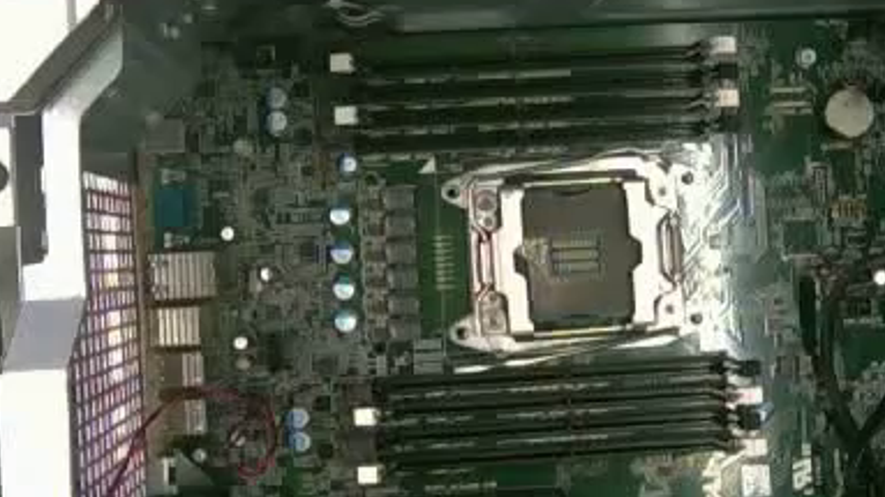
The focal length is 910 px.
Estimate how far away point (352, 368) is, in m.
0.358
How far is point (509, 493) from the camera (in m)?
0.358
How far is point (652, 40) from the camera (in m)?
0.360
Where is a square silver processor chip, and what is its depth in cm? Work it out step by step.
Location: (578, 239)
Endpoints: (471, 263), (683, 240)
Size in the image = √((683 - 471)² + (263 - 240)²) = 213 px
Real size ≈ 8.4 cm
Distance from the camera = focal length × real size / size in the image = 910 × 8.4 / 213 = 35.9 cm
